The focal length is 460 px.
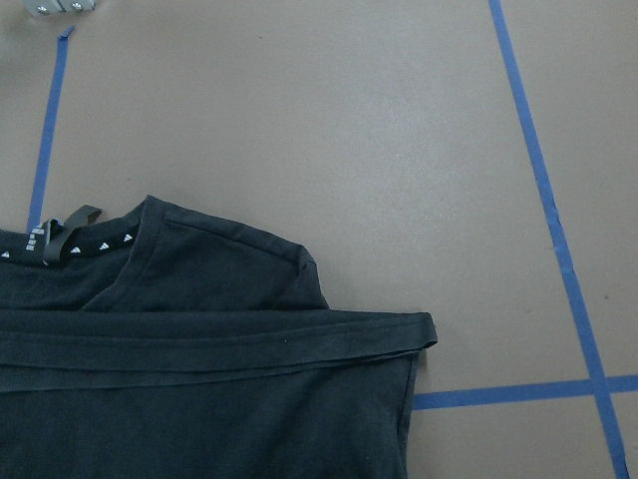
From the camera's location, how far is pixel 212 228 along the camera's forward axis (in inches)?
13.73

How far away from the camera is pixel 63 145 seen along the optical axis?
0.39m

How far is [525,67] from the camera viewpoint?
15.49 inches

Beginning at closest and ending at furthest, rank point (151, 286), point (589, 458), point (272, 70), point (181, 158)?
point (589, 458), point (151, 286), point (181, 158), point (272, 70)

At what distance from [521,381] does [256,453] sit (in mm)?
178

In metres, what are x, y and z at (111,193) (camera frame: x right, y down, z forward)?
(-0.168, -0.036, 0.369)

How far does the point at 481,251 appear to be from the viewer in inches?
13.19

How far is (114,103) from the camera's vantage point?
0.40 m

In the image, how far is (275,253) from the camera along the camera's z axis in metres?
0.34

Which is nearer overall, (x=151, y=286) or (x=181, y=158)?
(x=151, y=286)

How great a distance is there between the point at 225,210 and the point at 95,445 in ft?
0.60

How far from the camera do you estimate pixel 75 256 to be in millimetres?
345

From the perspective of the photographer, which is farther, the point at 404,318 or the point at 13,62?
the point at 13,62

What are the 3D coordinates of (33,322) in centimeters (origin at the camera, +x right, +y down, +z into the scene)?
(-20.0, 5.9, 32.1)

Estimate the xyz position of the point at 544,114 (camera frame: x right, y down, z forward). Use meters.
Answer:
(0.183, -0.101, 0.375)

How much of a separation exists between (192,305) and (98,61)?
0.826 ft

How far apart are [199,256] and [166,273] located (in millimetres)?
27

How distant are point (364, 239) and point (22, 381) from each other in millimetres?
255

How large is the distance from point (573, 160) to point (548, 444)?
0.689 feet

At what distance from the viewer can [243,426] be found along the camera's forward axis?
0.30m

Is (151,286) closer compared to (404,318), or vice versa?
(404,318)

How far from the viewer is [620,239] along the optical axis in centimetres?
33.3

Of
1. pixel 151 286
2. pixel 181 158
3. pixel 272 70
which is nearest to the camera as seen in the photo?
pixel 151 286
